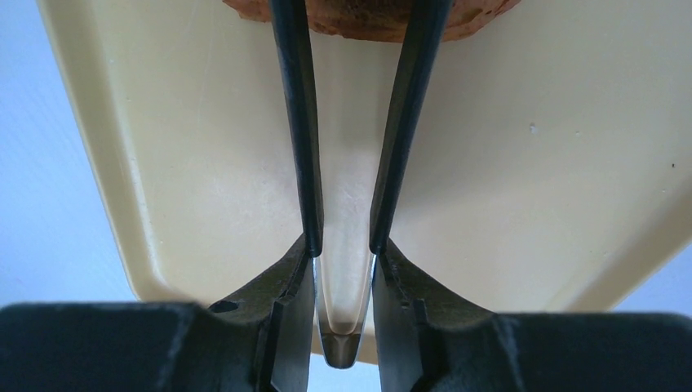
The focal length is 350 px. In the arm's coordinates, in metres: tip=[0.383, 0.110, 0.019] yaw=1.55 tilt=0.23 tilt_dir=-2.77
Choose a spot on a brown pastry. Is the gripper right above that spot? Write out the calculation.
Brown pastry: at (361, 20)
Going straight down, the gripper lands at: (345, 230)
Error right in the picture ≈ 0.004 m
Error up in the picture ≈ 0.085 m
Picture right, in the arm's axes = (cos(yaw), sin(yaw)) = (cos(1.55), sin(1.55)) = (0.021, 1.000)
Picture up, in the arm's axes = (-sin(yaw), cos(yaw)) = (-1.000, 0.021)
Move = error right × picture right + error up × picture up = 0.004 × (0.021, 1.000) + 0.085 × (-1.000, 0.021) = (-0.085, 0.006) m
New position = tip + move = (0.383, 0.110) + (-0.085, 0.006) = (0.298, 0.116) m
Length of the move = √((-0.085)² + 0.006²) = 0.085 m
Lined up (within 0.02 m)? 0.085 ≥ 0.02, so no
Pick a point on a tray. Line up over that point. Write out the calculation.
Tray: at (543, 211)
Going straight down, the gripper lands at: (345, 230)
Error right in the picture ≈ 0.080 m
Error up in the picture ≈ 0.014 m
Picture right, in the arm's axes = (cos(yaw), sin(yaw)) = (cos(1.55), sin(1.55)) = (0.021, 1.000)
Picture up, in the arm's axes = (-sin(yaw), cos(yaw)) = (-1.000, 0.021)
Move = error right × picture right + error up × picture up = 0.080 × (0.021, 1.000) + 0.014 × (-1.000, 0.021) = (-0.012, 0.080) m
New position = tip + move = (0.383, 0.110) + (-0.012, 0.080) = (0.371, 0.190) m
Length of the move = √((-0.012)² + 0.080²) = 0.081 m
Lined up already (within 0.02 m)? 0.081 ≥ 0.02, so no
